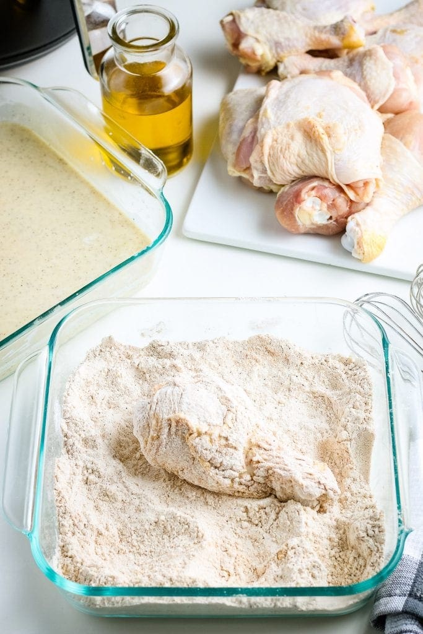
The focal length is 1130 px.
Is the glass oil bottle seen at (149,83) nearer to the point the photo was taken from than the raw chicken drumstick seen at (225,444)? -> No
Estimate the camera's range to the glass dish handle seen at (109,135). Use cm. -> 88 cm from the camera.
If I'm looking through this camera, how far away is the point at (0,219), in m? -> Its depth is about 0.87 m.
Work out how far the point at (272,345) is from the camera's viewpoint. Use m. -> I'd estimate 0.76 m.
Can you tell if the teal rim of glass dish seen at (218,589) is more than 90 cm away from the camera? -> No
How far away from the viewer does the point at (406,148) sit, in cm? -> 86 cm, roughly.
